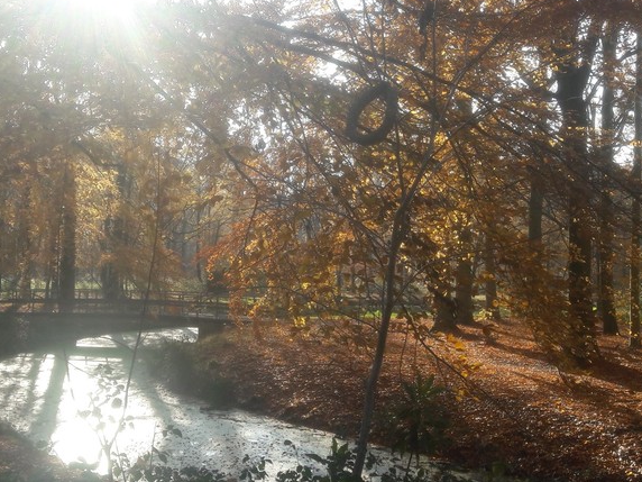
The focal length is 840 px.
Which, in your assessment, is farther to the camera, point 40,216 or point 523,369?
point 523,369

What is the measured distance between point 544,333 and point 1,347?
2128cm

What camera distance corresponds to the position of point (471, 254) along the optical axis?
24.1ft

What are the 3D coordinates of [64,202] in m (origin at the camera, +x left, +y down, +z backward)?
(3.51, -0.52, -11.29)

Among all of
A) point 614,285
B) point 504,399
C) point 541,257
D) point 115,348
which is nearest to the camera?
point 541,257

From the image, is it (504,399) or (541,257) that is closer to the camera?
(541,257)

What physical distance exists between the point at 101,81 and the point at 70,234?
11282 mm

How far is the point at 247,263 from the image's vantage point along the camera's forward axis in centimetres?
857

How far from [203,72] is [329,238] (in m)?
1.93

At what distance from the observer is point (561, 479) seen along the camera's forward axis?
11.5 meters

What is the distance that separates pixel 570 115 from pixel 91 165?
19.9 feet

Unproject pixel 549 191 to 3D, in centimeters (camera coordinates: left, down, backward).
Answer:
(-209, -45, -773)

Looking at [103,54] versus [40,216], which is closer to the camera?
[103,54]

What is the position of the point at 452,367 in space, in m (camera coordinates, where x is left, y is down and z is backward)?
(-1.10, 1.06, -7.06)

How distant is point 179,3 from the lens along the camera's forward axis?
24.4 ft

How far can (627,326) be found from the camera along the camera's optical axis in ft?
83.9

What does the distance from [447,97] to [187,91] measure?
2380 mm

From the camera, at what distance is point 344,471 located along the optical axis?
693 centimetres

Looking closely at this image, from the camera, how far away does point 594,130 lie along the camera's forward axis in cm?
1119

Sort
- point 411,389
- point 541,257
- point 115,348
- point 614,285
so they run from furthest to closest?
1. point 115,348
2. point 614,285
3. point 411,389
4. point 541,257

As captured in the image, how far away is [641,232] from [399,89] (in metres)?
3.00

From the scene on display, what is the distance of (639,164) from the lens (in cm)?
1806

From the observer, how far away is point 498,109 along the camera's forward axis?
7.88 metres
